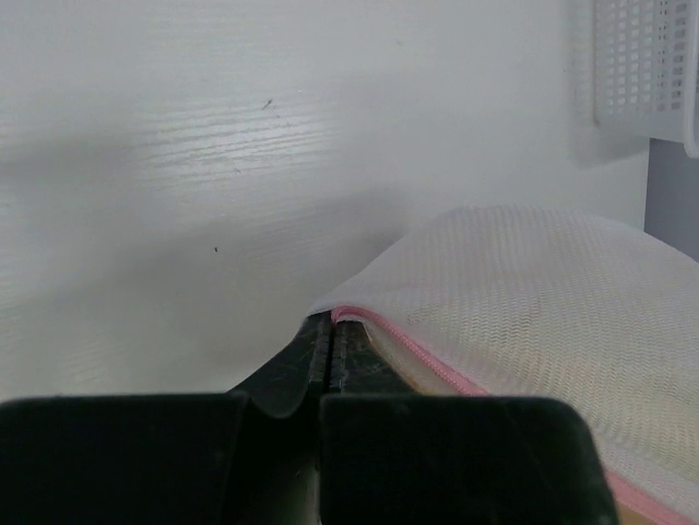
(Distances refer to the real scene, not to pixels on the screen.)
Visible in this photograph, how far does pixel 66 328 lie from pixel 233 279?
0.092m

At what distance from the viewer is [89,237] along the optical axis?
0.720 ft

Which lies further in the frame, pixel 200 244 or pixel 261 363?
pixel 261 363

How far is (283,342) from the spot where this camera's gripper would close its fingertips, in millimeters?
158

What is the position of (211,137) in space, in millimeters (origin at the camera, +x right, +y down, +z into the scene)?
(-82, -76, 247)

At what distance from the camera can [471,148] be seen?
14.86 inches

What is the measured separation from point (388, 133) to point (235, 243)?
0.468ft

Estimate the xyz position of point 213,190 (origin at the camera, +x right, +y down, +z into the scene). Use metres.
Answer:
(-0.083, -0.046, 0.253)

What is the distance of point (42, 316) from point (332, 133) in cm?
20.1

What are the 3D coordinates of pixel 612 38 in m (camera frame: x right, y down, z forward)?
(0.274, -0.242, 0.446)

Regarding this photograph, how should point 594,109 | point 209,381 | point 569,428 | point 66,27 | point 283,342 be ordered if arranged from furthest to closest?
point 594,109 > point 283,342 > point 209,381 > point 66,27 > point 569,428

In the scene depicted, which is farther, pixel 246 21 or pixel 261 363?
pixel 261 363

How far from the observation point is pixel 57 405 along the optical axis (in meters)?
0.034

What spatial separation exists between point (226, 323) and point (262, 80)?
15.2 cm

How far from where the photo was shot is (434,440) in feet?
0.105

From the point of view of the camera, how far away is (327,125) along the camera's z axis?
29.0cm

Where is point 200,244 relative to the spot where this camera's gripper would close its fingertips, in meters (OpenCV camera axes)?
(-0.085, -0.031, 0.104)

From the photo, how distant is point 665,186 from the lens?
621 millimetres

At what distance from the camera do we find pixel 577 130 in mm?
476

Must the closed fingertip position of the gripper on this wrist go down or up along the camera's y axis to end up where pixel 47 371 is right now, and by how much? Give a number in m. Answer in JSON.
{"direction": "down", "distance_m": 0.037}

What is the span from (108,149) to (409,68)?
0.218m

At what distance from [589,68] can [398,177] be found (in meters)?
0.305

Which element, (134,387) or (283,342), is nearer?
(134,387)

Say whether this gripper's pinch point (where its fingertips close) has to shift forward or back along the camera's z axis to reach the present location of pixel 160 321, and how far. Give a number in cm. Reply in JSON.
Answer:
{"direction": "forward", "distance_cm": 9.8}

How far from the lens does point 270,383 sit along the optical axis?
0.082 m

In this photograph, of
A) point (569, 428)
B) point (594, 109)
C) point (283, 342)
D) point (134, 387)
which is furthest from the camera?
point (594, 109)

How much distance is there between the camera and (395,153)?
32.9 cm
